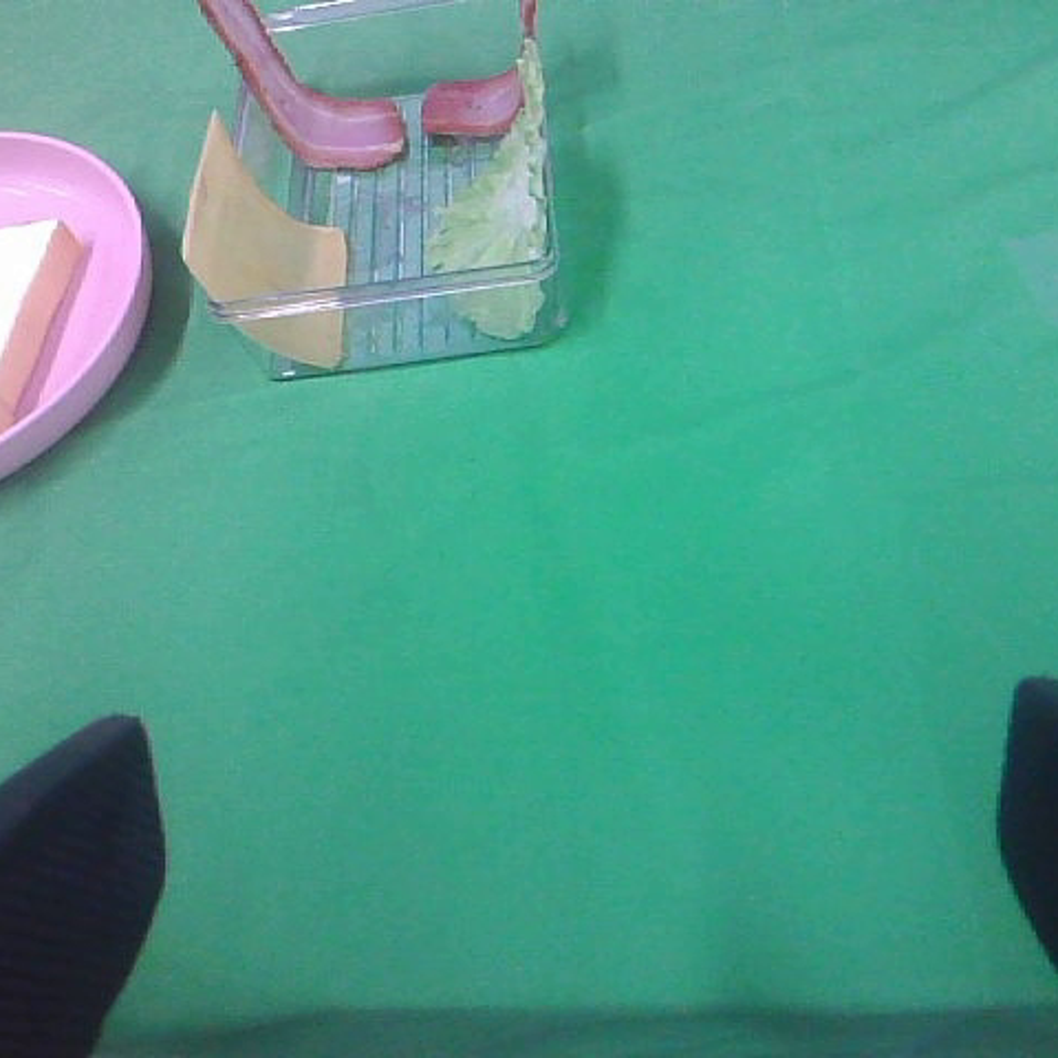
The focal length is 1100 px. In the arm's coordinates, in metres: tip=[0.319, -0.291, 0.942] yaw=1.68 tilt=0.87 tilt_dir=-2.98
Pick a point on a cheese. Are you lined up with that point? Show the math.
Cheese: pixel (265, 265)
Spot straight below the gripper: (590, 974)
Gap right in the picture ≈ -0.124 m
Gap up in the picture ≈ 0.263 m
Picture right, in the arm's axes = (cos(yaw), sin(yaw)) = (cos(1.68), sin(1.68)) = (-0.109, 0.994)
Picture up, in the arm's axes = (-sin(yaw), cos(yaw)) = (-0.994, -0.109)
Move = gap right * picture right + gap up * picture up = -0.124 * (-0.109, 0.994) + 0.263 * (-0.994, -0.109) = (-0.248, -0.152) m
Target = tip + move = (0.319, -0.291) + (-0.248, -0.152) = (0.071, -0.443) m
Length of the move = sqrt((-0.248)^2 + (-0.152)^2) = 0.291 m
Lined up (within 0.02 m)? 0.291 >= 0.02, so no
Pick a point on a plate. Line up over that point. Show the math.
Plate: pixel (100, 309)
Spot straight below the gripper: (590, 974)
Gap right in the picture ≈ -0.203 m
Gap up in the picture ≈ 0.266 m
Picture right, in the arm's axes = (cos(yaw), sin(yaw)) = (cos(1.68), sin(1.68)) = (-0.109, 0.994)
Picture up, in the arm's axes = (-sin(yaw), cos(yaw)) = (-0.994, -0.109)
Move = gap right * picture right + gap up * picture up = -0.203 * (-0.109, 0.994) + 0.266 * (-0.994, -0.109) = (-0.242, -0.231) m
Target = tip + move = (0.319, -0.291) + (-0.242, -0.231) = (0.077, -0.522) m
Length of the move = sqrt((-0.242)^2 + (-0.231)^2) = 0.335 m
Lined up before the move (within 0.02 m)? 0.335 >= 0.02, so no
